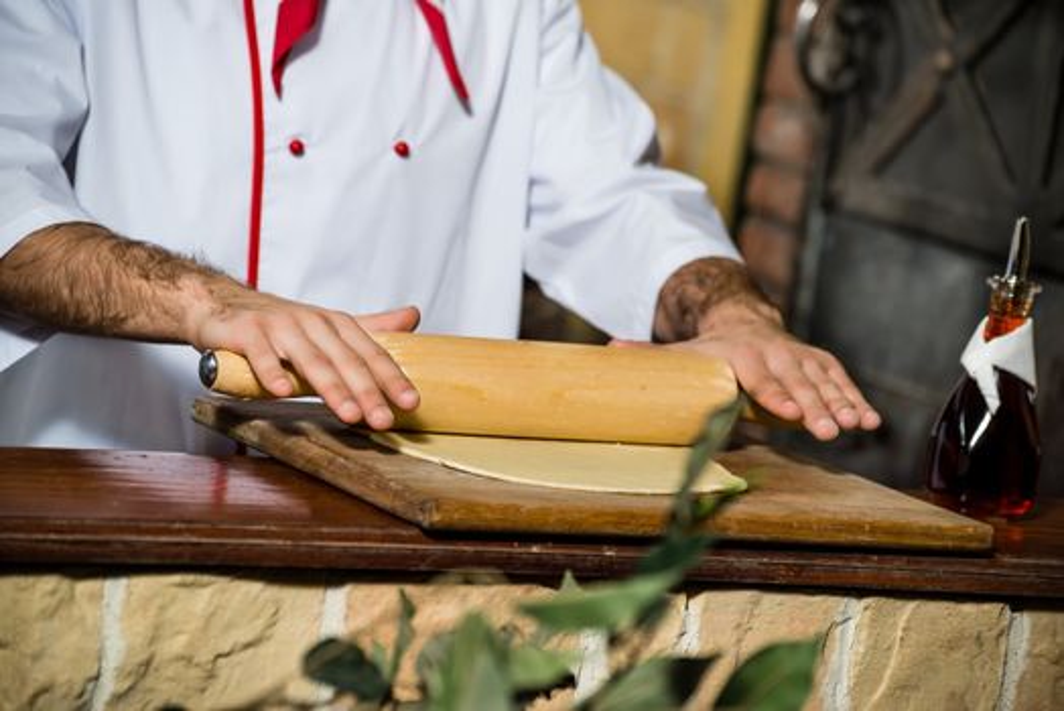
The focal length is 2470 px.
Is the glass bottle more than 0.8m from where the picture was taken? Write 1 for yes and 0 for no. Answer: 1
distance the wooden cutting board seen at x=589, y=514 and the rolled dough seen at x=561, y=462 Answer: 0.15m
Tell me how far into the scene the wooden rolling pin sits, measured from the camera. Answer: 1.85m
Give me the range from the camera to the wooden cutting board. Answer: 1.65m
How far away does the rolled dough sit from the point where this was shot? Answer: 1.80m
am i right that pixel x=350, y=59 is further from camera than pixel x=494, y=602
Write 1 for yes and 0 for no. Answer: 1
Camera-wise, pixel x=364, y=161 or pixel x=445, y=411, which is closer? Answer: Pixel x=445, y=411
